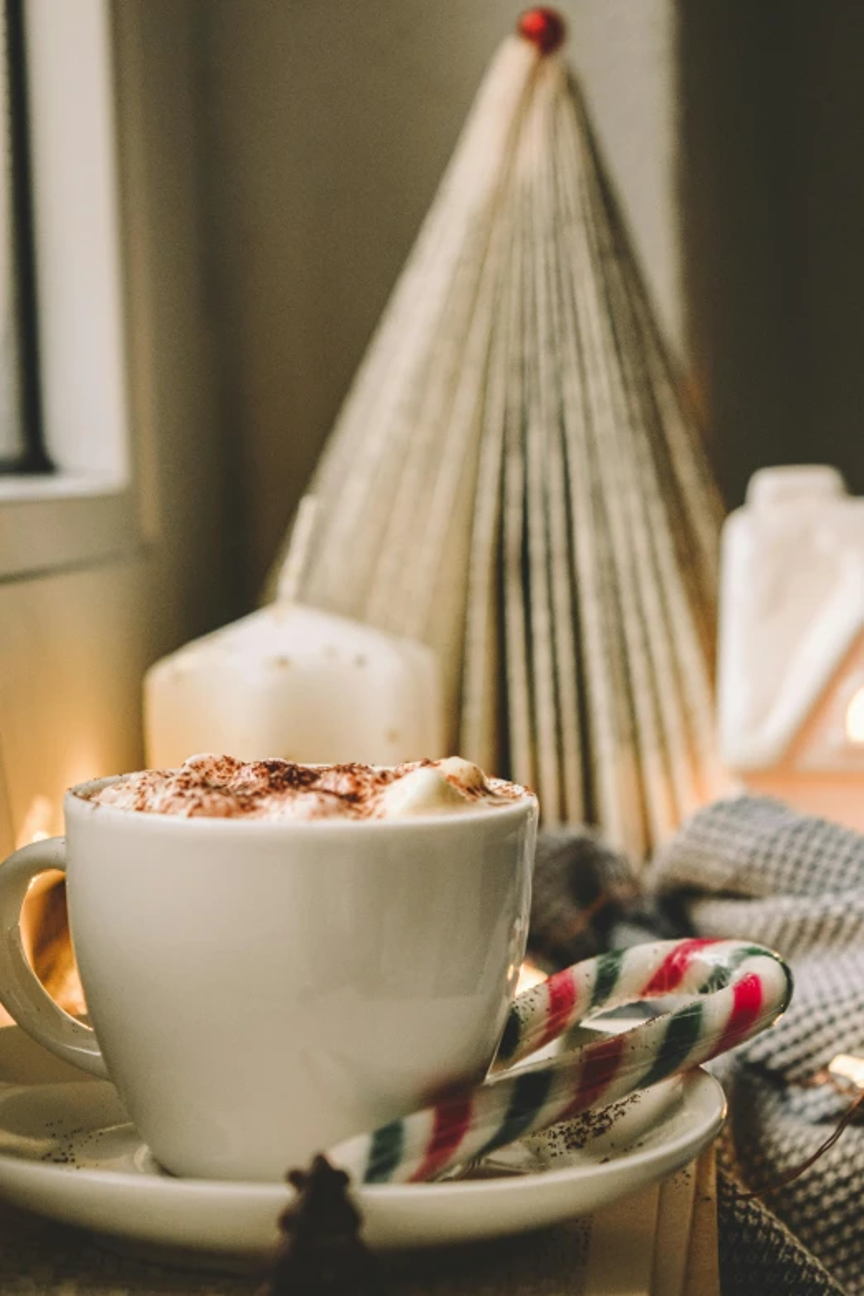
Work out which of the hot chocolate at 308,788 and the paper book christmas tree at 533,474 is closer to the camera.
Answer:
It looks like the hot chocolate is nearer.
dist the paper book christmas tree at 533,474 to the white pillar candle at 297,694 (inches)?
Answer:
Best guess: 5.4in.
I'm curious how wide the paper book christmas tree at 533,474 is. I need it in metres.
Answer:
The paper book christmas tree at 533,474: about 0.119m.
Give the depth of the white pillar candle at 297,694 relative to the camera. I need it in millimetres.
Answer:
That's 568mm.
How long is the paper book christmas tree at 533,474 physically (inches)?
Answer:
Around 9.8in long.
